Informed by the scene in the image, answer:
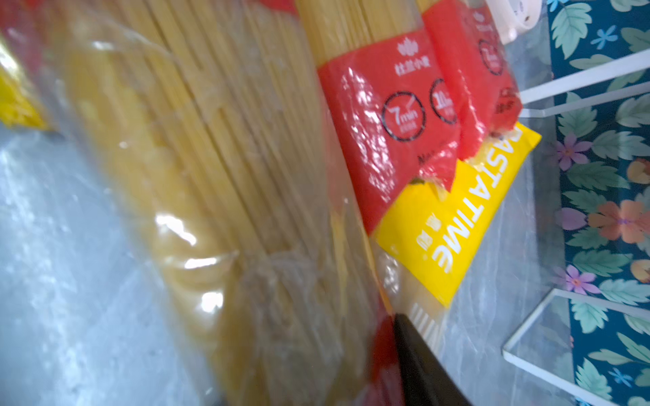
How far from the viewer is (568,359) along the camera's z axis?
0.441 meters

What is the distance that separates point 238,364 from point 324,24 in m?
0.116

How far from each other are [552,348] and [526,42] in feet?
1.556

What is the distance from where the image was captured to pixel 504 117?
0.467ft

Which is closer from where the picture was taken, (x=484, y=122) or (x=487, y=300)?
(x=484, y=122)

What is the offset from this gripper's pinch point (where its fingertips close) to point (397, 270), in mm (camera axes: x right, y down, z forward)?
(34, -10, 37)

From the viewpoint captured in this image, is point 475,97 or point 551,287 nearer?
point 475,97

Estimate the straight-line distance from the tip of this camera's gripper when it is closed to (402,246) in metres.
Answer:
0.059

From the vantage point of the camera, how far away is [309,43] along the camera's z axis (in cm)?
9.5

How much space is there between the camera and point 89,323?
0.089 m

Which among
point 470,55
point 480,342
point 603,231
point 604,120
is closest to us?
point 470,55

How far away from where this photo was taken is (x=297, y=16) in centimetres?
8.0

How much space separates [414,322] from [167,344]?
0.411 feet

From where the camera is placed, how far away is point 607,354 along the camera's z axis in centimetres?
44.2

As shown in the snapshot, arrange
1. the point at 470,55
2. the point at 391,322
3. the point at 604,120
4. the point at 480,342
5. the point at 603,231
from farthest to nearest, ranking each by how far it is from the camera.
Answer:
the point at 603,231
the point at 604,120
the point at 480,342
the point at 470,55
the point at 391,322

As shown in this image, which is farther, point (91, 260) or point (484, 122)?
point (484, 122)

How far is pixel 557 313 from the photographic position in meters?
0.407

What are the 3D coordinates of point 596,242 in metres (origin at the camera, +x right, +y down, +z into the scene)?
(0.478, 0.083, 0.423)

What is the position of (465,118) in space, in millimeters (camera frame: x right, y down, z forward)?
(67, -39, 122)

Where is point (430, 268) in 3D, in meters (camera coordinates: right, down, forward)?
(0.054, 0.041, 0.137)

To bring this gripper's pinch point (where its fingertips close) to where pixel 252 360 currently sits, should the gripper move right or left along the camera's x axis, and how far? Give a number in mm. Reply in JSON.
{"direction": "left", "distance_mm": 23}

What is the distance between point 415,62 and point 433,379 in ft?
0.366

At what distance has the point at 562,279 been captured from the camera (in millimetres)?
428

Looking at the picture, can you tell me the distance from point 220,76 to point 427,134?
0.276 feet

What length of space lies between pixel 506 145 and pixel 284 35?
0.572ft

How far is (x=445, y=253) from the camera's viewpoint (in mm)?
141

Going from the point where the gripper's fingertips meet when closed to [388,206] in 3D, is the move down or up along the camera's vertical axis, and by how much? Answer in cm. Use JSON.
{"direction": "up", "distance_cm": 4.6}
